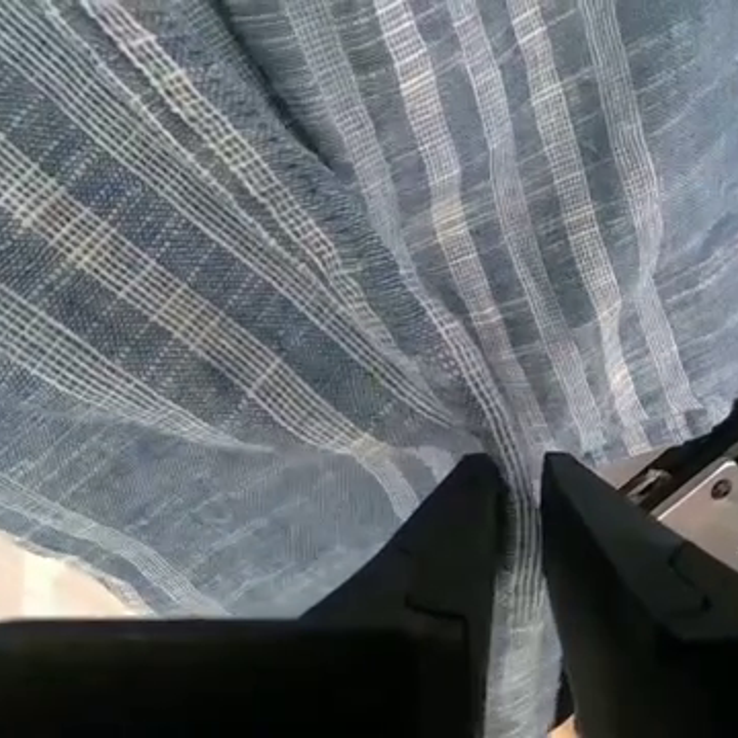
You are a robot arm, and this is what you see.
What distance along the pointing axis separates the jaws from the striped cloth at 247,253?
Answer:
roughly 0.044 m
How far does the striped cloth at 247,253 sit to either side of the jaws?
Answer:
left 0.054 m
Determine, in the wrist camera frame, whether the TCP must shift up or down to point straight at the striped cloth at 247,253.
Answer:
up
